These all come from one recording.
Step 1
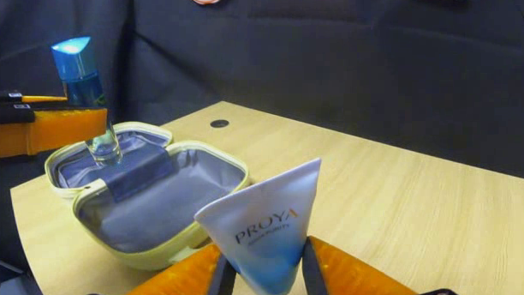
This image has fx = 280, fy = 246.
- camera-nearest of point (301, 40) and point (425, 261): Point (425, 261)
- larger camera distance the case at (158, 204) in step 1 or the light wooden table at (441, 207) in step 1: The case
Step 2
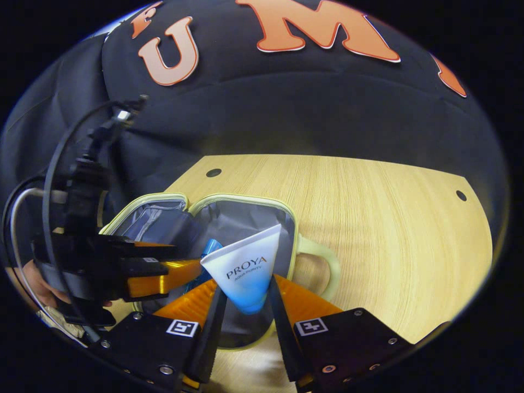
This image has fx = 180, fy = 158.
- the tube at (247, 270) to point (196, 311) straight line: 47 mm
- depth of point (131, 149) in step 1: 575 mm
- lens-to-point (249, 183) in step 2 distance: 471 mm
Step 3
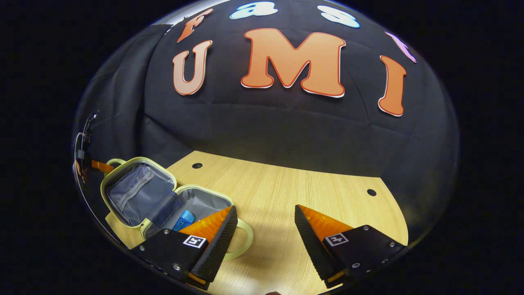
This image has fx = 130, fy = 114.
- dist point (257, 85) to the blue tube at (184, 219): 514 mm
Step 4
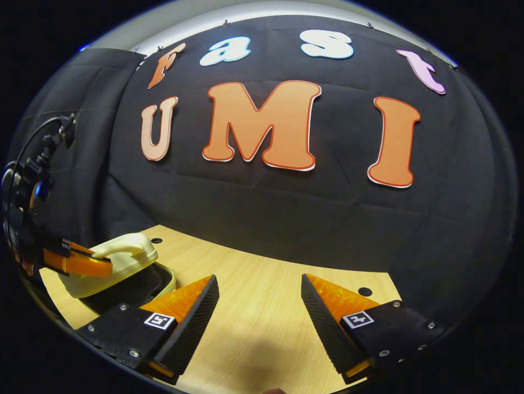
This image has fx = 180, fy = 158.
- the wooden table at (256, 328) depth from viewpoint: 298 mm
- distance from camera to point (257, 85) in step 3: 396 mm
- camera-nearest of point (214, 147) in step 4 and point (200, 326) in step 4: Point (200, 326) in step 4
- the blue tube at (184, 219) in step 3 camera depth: 260 mm
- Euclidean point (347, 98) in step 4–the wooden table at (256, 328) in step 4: 691 mm
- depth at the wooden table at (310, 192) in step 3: 447 mm
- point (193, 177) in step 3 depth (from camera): 481 mm
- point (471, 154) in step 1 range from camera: 450 mm
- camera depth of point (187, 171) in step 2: 583 mm
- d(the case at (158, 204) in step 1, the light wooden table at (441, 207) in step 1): 496 mm
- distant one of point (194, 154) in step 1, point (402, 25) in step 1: Point (194, 154) in step 1
